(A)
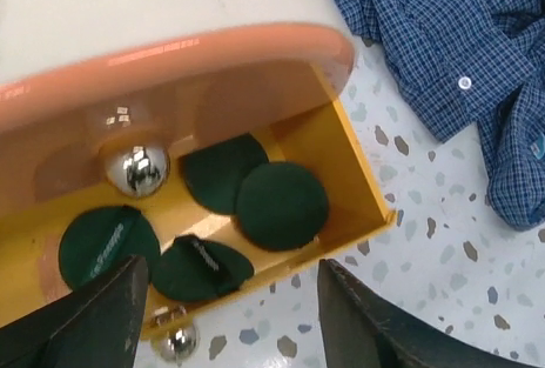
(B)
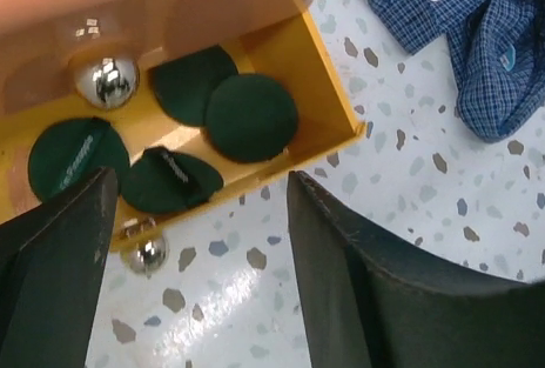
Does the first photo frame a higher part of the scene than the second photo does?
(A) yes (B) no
(A) yes
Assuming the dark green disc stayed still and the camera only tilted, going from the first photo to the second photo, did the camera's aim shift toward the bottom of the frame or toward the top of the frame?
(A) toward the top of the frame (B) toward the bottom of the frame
(B) toward the bottom of the frame
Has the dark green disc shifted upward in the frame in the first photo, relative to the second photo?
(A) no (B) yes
(A) no
